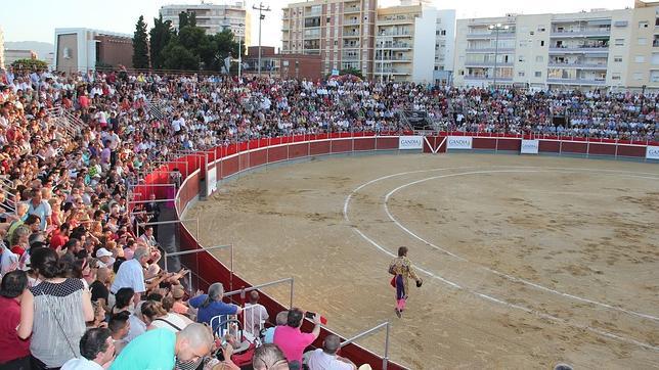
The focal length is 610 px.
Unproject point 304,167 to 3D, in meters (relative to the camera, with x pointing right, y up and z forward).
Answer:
(-1.33, 0.95, 32.38)

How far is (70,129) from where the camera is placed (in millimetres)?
20828

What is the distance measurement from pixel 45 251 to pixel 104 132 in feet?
54.4

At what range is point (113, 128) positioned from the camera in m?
21.9

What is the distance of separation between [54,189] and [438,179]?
19.9m

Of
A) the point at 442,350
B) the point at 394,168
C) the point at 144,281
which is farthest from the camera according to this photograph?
the point at 394,168

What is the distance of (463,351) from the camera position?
10.1 m

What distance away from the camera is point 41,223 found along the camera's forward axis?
9.73 meters

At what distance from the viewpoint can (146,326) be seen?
534 centimetres

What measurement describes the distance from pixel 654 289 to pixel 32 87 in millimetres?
21400

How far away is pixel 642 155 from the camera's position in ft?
129

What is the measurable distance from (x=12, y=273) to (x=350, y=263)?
1087 centimetres

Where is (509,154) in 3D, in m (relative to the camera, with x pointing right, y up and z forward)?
(12.17, 2.05, 41.28)

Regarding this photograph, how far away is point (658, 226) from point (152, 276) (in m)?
17.7

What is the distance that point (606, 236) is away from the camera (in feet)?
60.7

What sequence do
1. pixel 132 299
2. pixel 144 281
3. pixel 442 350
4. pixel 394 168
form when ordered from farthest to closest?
pixel 394 168 → pixel 442 350 → pixel 144 281 → pixel 132 299

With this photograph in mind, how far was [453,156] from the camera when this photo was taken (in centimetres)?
3897

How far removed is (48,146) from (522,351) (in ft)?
39.3

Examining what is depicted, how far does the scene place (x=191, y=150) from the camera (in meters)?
24.2

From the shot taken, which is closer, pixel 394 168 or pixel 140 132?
pixel 140 132

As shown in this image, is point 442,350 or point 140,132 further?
point 140,132

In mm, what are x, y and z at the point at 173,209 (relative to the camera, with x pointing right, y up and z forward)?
(-4447, -685, 17359)

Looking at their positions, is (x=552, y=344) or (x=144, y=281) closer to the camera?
(x=144, y=281)
